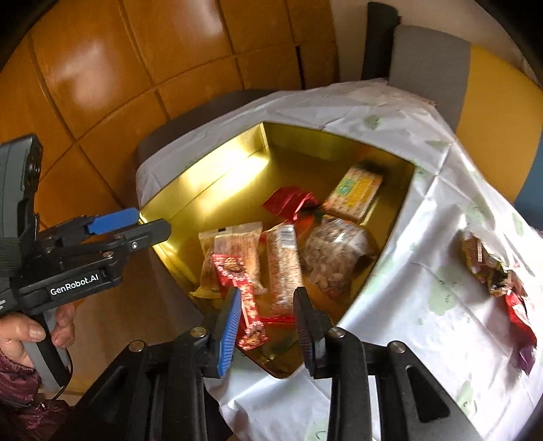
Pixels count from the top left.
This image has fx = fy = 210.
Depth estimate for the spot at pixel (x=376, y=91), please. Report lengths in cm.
52.4 centimeters
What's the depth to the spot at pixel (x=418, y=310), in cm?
15.8 centimeters
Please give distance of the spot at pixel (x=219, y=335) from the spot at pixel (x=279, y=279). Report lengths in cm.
11.0 centimeters
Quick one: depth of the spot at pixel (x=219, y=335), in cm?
7.5 centimeters
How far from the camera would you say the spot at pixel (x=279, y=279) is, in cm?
18.1 centimeters
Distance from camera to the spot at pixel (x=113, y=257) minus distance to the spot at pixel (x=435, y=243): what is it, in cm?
-9.7 centimeters
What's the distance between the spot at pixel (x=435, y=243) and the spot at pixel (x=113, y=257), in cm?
30.8 centimeters
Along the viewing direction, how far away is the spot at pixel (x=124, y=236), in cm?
12.0 centimeters
